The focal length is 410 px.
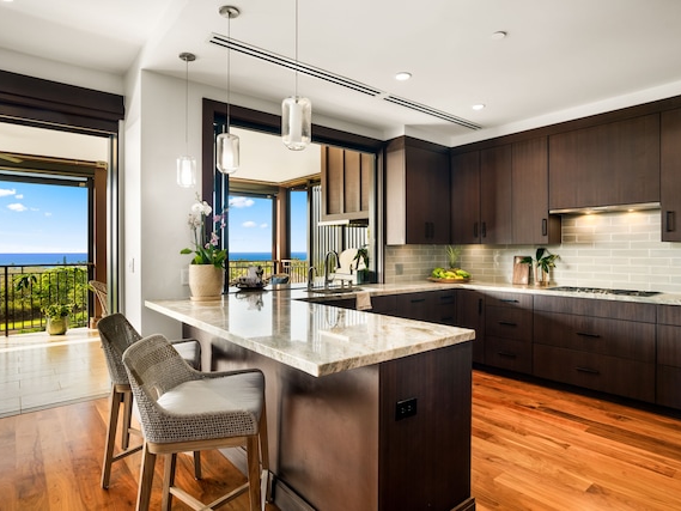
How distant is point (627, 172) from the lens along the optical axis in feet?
11.4

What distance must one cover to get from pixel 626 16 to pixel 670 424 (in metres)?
2.73

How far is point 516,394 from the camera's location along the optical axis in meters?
3.53

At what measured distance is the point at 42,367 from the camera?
14.1 ft

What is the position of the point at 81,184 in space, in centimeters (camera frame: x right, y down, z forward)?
(-405, -111, 659)

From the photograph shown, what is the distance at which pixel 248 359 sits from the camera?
2.24 metres

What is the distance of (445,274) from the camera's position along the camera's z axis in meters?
4.74

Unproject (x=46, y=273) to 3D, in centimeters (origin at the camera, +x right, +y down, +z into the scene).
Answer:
(-439, 27, 628)

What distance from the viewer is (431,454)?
165 cm

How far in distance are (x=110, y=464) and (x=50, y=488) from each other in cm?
33

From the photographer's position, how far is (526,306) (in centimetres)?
382

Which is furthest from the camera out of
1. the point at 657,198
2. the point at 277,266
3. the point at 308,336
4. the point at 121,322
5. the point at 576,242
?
the point at 277,266

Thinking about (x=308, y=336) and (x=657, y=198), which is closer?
(x=308, y=336)

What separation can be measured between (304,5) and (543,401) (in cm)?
333

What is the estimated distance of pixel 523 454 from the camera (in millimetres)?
2452

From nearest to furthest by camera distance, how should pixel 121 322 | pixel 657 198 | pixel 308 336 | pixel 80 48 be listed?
pixel 308 336, pixel 121 322, pixel 80 48, pixel 657 198

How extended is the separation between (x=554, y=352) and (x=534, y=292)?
545 millimetres

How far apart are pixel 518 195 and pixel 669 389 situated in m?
2.09

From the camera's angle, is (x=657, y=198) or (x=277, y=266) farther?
(x=277, y=266)

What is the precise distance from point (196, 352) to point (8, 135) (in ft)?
15.0

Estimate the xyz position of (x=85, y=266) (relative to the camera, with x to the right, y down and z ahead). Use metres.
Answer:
(-3.91, 0.17, 6.44)

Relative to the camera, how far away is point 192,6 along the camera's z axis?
2166 mm

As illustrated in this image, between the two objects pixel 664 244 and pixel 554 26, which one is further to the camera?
pixel 664 244
